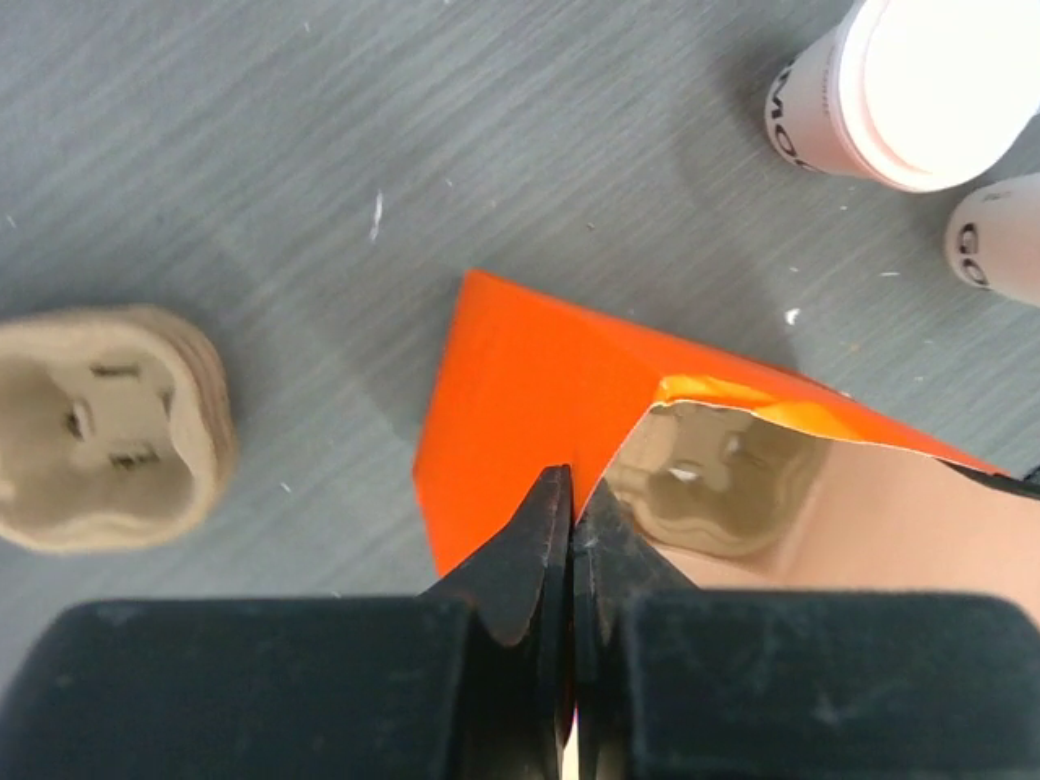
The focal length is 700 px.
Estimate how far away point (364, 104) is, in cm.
35.6
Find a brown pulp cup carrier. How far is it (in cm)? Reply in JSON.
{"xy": [67, 439], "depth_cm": 33.7}
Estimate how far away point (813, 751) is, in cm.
2.9
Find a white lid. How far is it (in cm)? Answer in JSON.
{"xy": [953, 56], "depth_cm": 27.6}
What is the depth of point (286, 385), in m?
0.384
